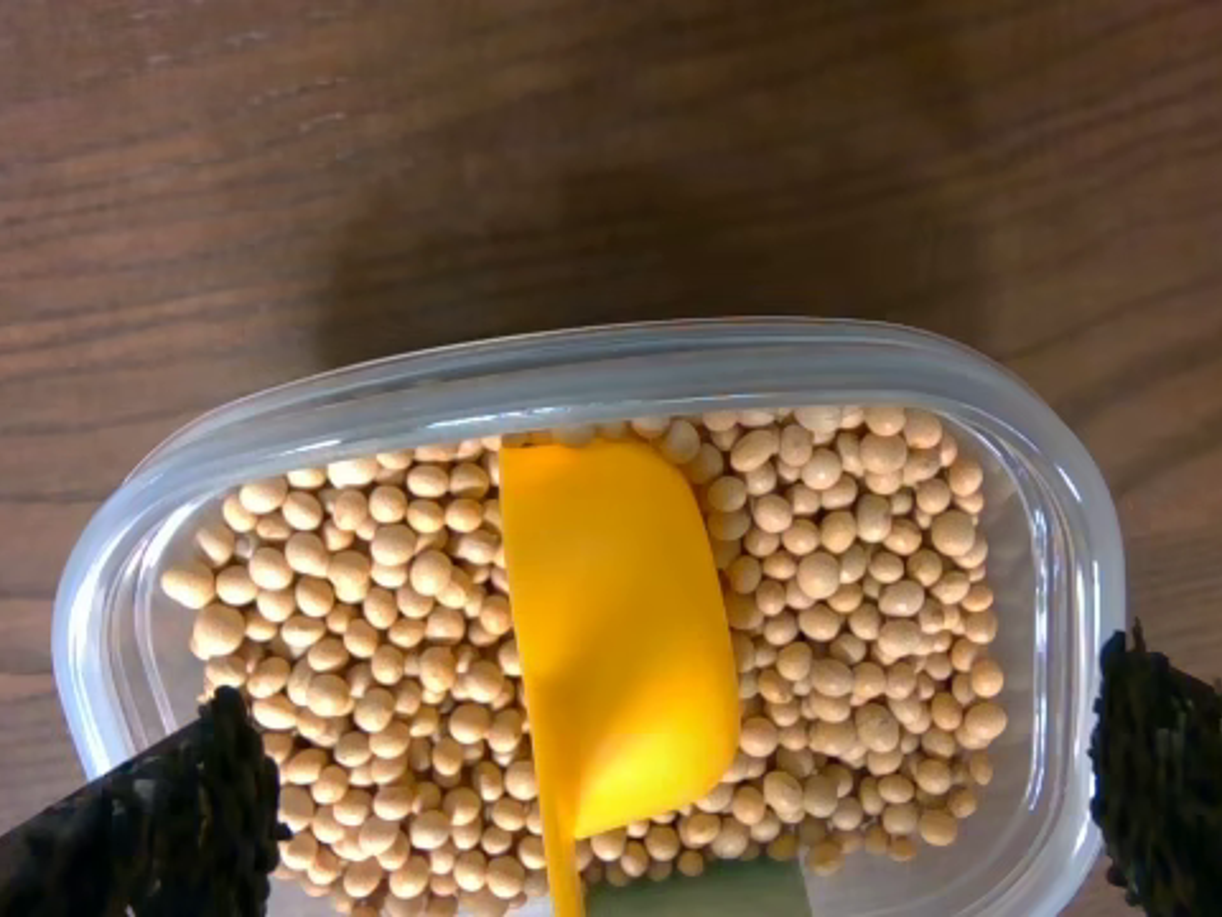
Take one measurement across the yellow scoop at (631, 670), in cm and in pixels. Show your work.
Physical span ≈ 3.3 cm
Edges: (525, 684), (732, 657)
Apparent span = √((732 - 525)² + (684 - 657)²) = 209 px
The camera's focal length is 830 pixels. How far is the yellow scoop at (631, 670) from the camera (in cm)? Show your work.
Depth = focal length · physical span / apparent span = 830 · 3.3 / 209 = 13.1 cm
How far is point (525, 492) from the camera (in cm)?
12.7
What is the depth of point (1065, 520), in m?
0.122
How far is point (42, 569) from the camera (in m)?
0.195
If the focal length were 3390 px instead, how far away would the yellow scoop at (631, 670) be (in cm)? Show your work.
Depth = focal length · physical span / apparent span = 3390 · 3.3 / 209 = 53.5 cm
